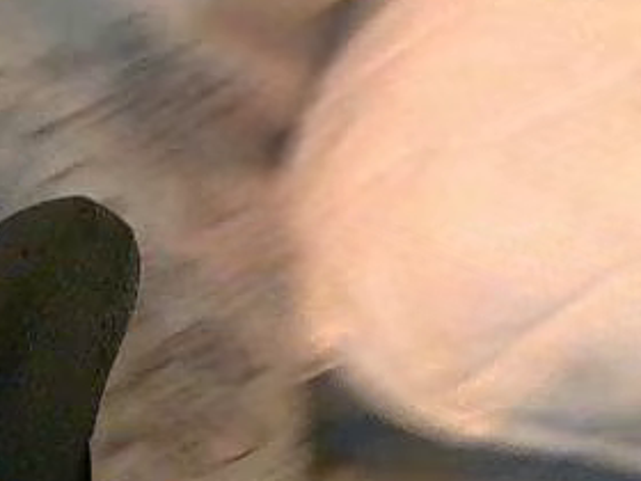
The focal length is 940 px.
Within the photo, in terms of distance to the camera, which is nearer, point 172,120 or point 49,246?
point 49,246

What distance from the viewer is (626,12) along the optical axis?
0.531 metres

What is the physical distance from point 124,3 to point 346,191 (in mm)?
152

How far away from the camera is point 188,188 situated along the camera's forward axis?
1.192 ft

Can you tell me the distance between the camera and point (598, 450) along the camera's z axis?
15.51 inches

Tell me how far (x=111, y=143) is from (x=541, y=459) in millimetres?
225

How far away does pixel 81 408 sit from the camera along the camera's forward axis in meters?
0.087

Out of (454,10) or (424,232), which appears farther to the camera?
(454,10)

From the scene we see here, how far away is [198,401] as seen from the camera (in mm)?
337

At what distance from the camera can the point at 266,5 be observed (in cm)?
49.2

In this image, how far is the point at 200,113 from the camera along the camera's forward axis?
15.81 inches

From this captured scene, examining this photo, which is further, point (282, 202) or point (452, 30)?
point (452, 30)

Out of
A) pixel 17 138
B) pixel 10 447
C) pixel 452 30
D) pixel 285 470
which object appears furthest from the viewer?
pixel 452 30

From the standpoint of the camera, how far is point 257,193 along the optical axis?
1.382ft

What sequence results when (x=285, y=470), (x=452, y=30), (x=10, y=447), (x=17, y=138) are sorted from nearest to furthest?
(x=10, y=447)
(x=17, y=138)
(x=285, y=470)
(x=452, y=30)

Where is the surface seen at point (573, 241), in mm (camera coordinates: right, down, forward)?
(111, 1, 411)

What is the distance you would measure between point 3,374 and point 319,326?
1.108 feet

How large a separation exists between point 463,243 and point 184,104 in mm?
136

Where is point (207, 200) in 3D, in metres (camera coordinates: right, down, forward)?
(-0.044, -0.016, 0.372)

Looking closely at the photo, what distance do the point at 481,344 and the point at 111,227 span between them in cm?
31.0

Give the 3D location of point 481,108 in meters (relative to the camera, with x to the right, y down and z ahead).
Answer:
(0.084, -0.068, 0.489)

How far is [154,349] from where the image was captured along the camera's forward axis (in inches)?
12.79

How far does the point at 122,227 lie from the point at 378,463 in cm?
35.1
